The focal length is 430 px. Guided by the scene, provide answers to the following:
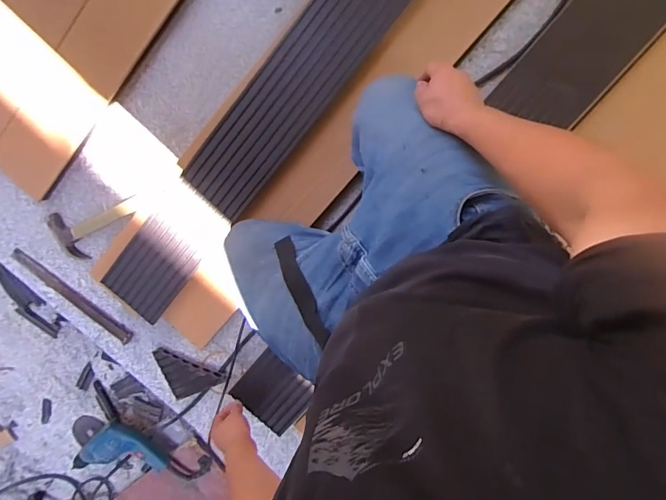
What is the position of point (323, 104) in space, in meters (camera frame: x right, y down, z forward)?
(-0.019, -0.294, 0.868)

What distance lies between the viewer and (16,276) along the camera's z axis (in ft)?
3.387

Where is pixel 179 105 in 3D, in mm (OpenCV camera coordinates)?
(-328, -310, 918)

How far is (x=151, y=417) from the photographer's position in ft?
3.773

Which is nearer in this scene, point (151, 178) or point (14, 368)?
point (151, 178)

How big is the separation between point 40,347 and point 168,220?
0.578 metres

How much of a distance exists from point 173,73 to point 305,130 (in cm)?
30.7

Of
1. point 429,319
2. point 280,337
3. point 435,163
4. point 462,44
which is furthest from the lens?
point 462,44

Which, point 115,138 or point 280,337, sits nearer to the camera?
point 280,337

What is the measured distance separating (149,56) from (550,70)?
797mm

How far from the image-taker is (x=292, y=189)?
2.966 feet

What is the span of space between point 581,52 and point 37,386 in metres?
1.485

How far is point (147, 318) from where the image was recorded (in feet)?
3.187

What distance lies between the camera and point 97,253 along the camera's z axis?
99.0 centimetres

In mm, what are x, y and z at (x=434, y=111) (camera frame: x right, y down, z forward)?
(143, -195, 606)

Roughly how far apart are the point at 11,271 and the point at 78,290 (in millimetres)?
165

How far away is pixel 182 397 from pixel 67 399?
1.305 feet

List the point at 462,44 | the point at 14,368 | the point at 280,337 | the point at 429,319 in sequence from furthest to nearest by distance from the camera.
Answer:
the point at 14,368
the point at 462,44
the point at 280,337
the point at 429,319

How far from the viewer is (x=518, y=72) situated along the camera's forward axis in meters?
0.791

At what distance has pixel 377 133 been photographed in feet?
2.236

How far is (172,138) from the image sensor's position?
93.2 cm

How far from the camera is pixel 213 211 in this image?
0.903m

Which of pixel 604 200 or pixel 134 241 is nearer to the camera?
pixel 604 200
